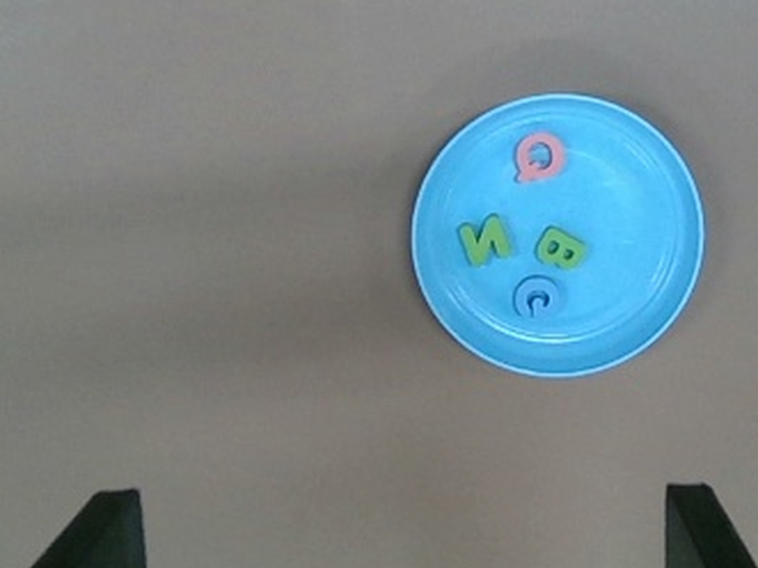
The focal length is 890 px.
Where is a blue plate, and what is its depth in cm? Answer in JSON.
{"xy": [557, 216], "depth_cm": 62.1}
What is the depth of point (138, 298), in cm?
64.6
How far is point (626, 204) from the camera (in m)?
0.62
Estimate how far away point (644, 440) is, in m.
0.65
